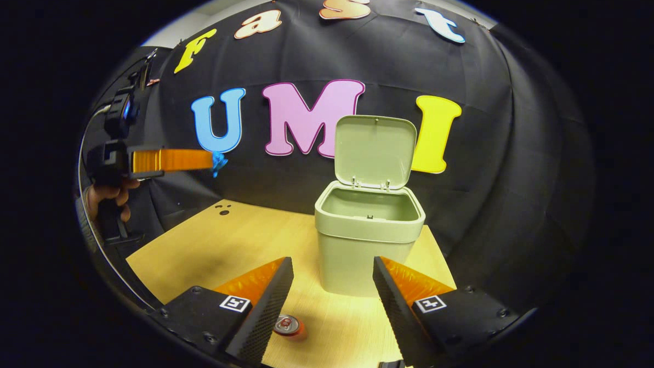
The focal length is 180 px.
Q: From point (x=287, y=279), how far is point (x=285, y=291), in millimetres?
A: 12
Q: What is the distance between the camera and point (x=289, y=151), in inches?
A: 24.4
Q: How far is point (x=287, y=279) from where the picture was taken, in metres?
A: 0.121
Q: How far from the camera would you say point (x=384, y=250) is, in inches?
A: 10.4
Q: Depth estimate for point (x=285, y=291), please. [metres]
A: 0.111
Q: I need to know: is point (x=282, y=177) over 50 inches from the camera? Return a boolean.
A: False
